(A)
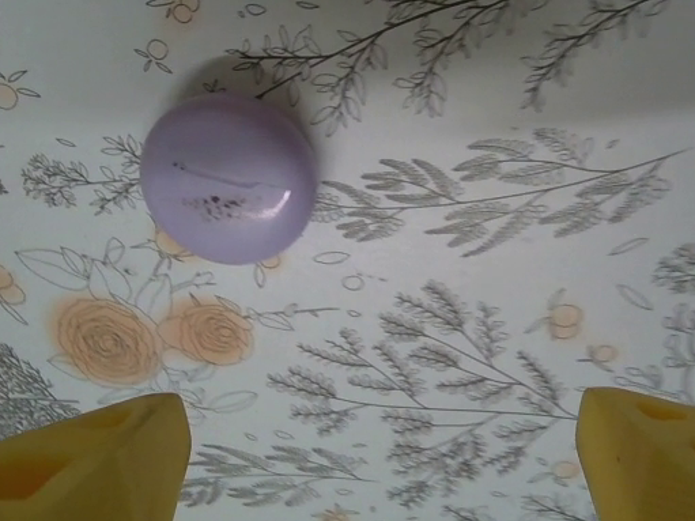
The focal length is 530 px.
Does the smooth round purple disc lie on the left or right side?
left
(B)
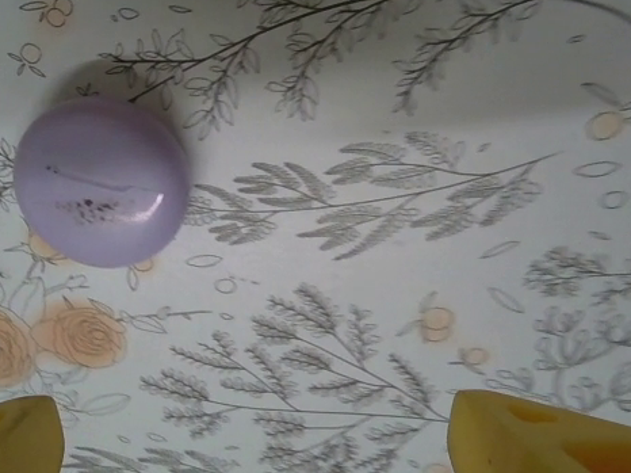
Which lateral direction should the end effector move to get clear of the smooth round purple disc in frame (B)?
right
